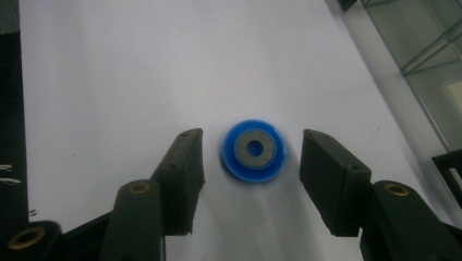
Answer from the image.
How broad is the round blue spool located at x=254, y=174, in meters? 0.030 m.
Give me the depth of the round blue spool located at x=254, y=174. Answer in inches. 4.3 in.
